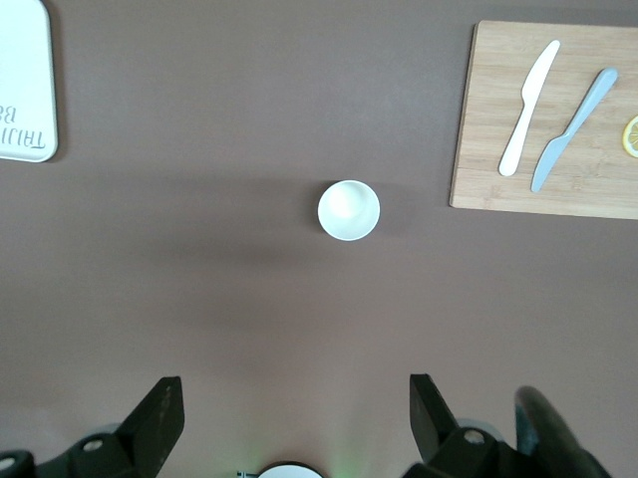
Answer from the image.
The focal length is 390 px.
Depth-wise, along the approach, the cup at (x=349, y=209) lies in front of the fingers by 40 centimetres.
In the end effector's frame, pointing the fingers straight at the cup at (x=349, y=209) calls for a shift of 6 centimetres to the right and 6 centimetres up.
